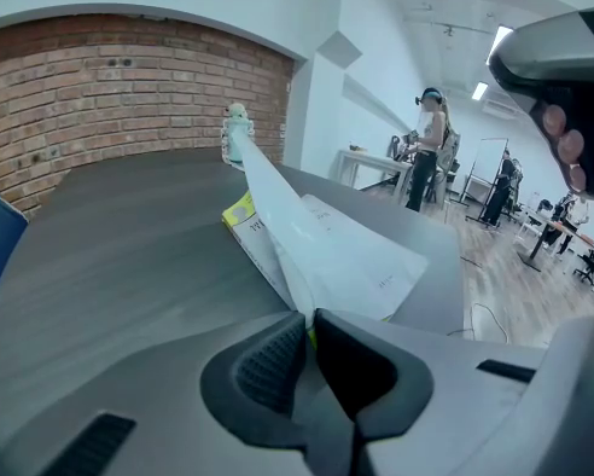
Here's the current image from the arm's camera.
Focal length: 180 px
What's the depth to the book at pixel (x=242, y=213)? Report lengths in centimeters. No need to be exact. 30
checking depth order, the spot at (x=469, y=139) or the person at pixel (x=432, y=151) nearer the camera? person at pixel (x=432, y=151)
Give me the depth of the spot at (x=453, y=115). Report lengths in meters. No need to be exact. 3.58
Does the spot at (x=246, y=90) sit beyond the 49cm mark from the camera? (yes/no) yes
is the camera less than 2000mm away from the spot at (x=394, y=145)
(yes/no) no
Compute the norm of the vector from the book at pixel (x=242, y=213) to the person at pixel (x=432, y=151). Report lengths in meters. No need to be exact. 2.16
